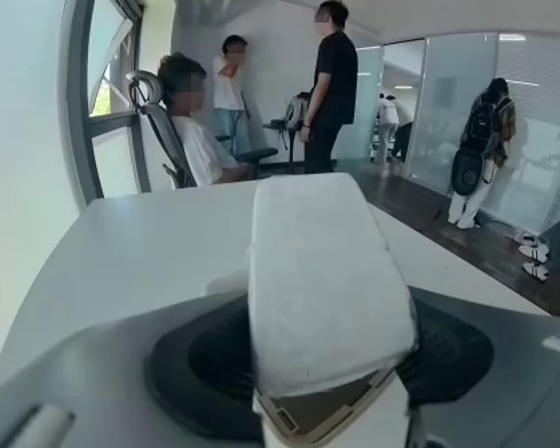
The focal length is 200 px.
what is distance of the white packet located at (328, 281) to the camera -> 73 millimeters.
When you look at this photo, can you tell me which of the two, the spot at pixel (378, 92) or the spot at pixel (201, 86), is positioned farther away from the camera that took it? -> The spot at pixel (378, 92).
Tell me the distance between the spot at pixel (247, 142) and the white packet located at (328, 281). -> 2659 millimeters.
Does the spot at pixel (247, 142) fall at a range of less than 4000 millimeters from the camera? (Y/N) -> Y.
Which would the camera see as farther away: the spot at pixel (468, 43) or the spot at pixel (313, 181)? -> The spot at pixel (468, 43).
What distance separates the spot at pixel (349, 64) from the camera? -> 1058 millimeters.
